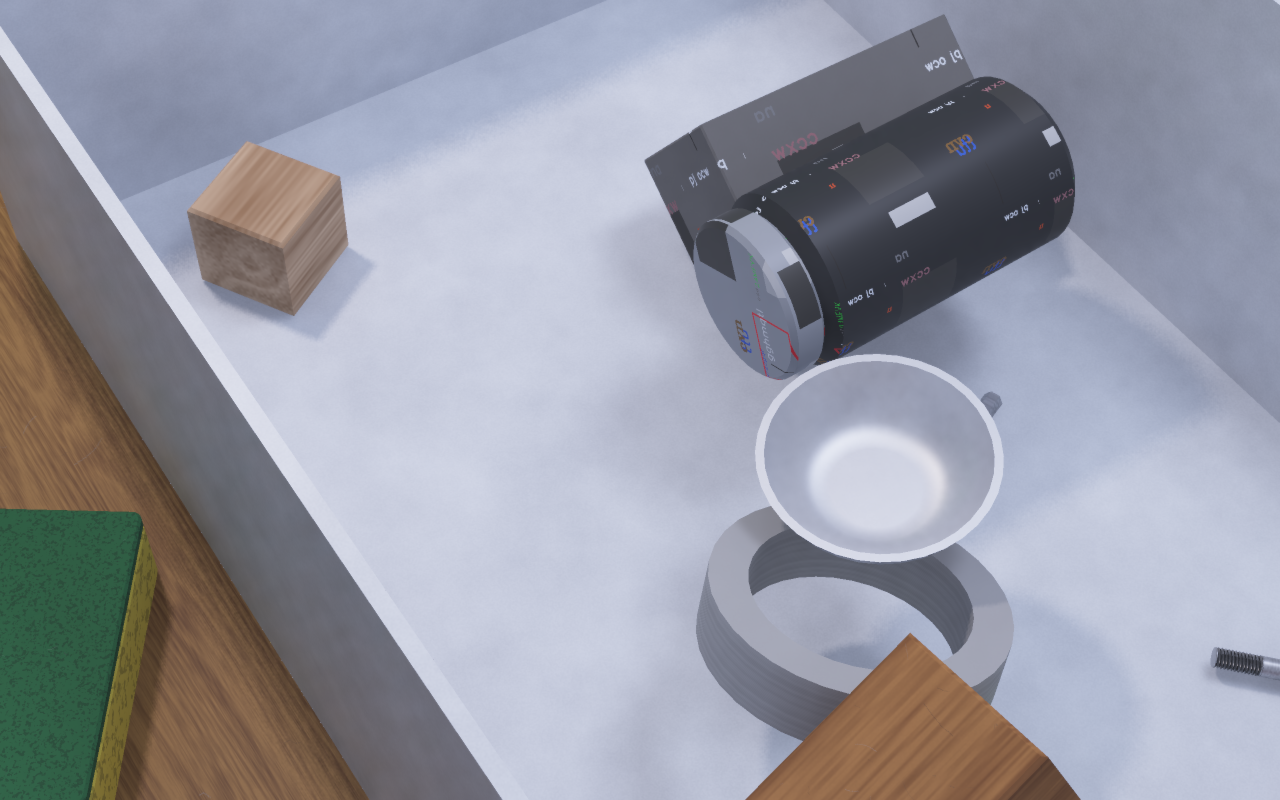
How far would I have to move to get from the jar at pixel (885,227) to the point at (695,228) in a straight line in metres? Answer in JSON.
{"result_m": 0.118}
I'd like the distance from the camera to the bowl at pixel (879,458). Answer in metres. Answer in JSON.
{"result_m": 0.634}
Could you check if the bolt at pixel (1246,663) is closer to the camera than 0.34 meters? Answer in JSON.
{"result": false}
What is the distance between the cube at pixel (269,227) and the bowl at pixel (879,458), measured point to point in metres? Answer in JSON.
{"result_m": 0.265}
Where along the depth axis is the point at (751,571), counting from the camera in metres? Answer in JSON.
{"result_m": 0.609}
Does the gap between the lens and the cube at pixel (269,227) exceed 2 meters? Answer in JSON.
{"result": false}
